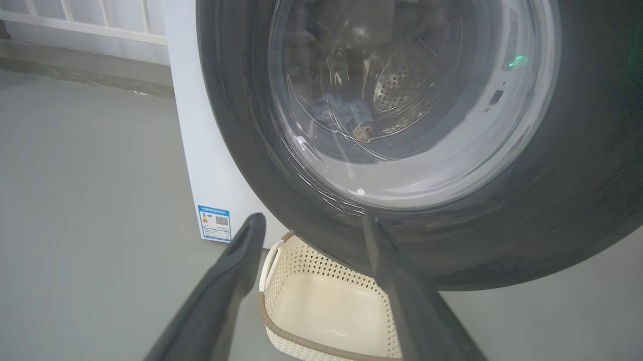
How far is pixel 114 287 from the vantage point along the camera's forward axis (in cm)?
47.4

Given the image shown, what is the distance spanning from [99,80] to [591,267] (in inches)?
77.73

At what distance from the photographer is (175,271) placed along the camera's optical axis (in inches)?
20.60

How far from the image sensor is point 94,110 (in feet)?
3.063

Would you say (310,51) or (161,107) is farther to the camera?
(161,107)

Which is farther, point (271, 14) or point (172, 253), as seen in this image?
point (172, 253)

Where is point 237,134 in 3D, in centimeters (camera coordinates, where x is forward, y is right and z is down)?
(36.8, -12.5, -6.0)

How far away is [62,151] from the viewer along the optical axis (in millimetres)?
727

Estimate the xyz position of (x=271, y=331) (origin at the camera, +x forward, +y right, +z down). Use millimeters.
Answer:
(350, -72, 225)

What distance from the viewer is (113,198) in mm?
638

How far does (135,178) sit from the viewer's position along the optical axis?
70.9 centimetres

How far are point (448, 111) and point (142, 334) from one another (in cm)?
65.0

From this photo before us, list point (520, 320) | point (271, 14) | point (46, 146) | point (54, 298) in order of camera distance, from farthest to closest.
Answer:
point (46, 146)
point (520, 320)
point (54, 298)
point (271, 14)

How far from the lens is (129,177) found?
70.7cm

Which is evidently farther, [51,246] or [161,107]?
[161,107]

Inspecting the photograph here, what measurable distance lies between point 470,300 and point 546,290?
0.857 feet

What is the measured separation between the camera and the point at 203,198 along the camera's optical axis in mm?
498

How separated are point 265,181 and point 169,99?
97.6 centimetres

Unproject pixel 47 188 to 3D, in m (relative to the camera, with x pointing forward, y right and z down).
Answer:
(0.617, -0.729, 0.037)

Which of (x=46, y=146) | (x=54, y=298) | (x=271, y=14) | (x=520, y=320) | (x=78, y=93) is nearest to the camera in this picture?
(x=271, y=14)

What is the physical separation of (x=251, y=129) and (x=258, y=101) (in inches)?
1.68

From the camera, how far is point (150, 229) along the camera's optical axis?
1.934 ft

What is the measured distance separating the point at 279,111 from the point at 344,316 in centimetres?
44.6
